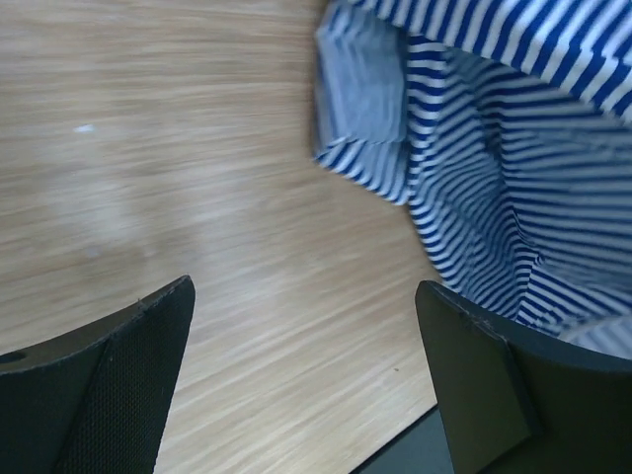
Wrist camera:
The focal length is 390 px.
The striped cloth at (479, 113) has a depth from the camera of 26.3 cm.
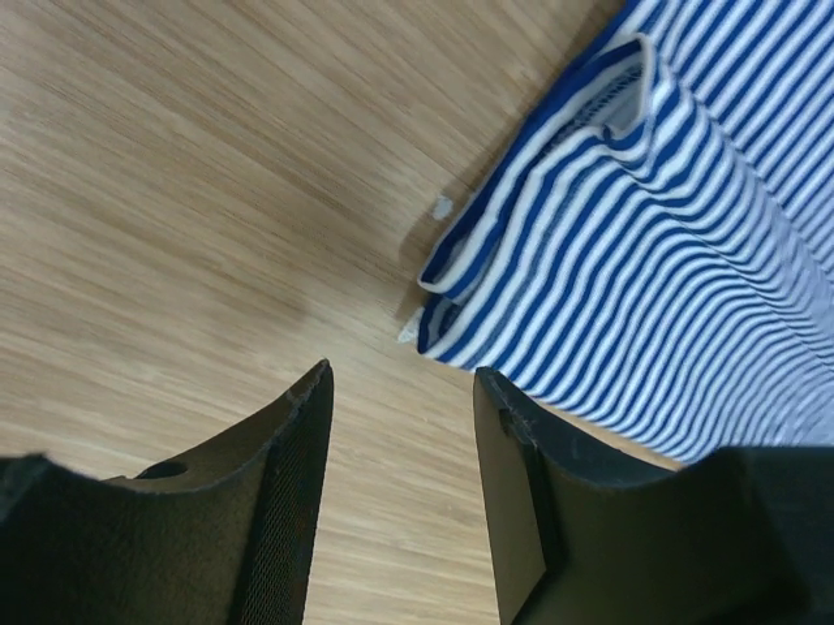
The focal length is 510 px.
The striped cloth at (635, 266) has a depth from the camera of 19.3 cm.
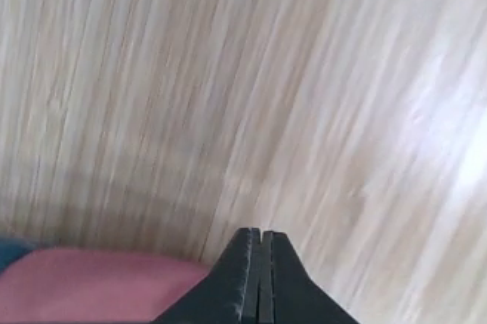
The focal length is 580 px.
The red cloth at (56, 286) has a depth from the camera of 15.7 cm.
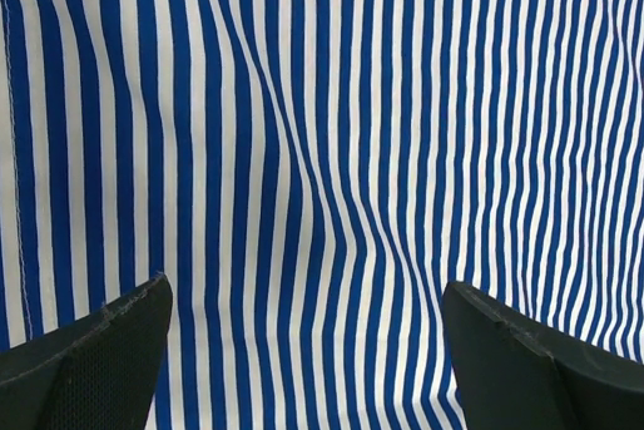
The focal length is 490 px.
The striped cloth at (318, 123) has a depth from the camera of 18.5 cm.
